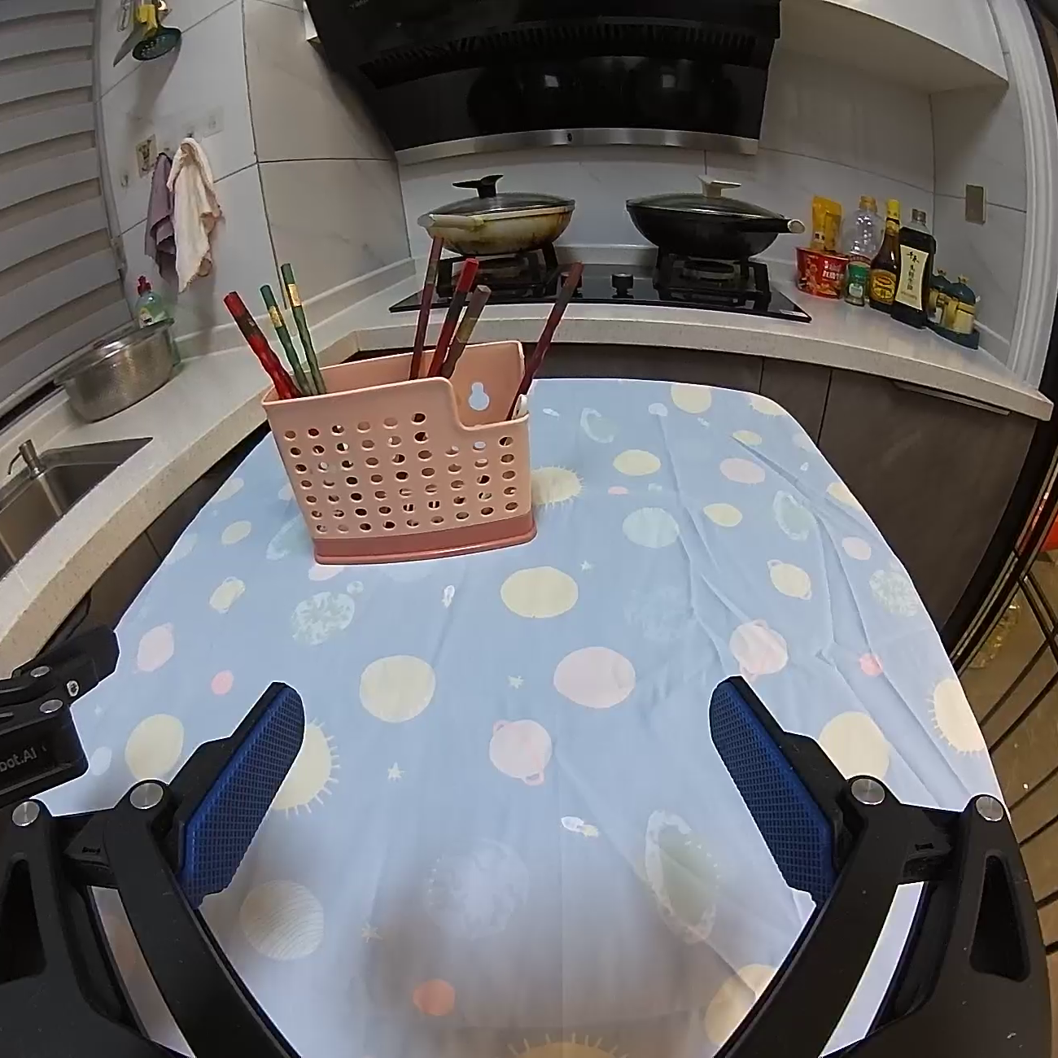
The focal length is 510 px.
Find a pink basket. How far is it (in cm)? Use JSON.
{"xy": [399, 468], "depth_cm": 34.7}
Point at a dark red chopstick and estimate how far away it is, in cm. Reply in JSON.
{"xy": [471, 266], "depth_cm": 26.2}
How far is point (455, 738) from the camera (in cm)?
27.3
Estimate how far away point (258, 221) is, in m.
0.685
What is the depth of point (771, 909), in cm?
17.3
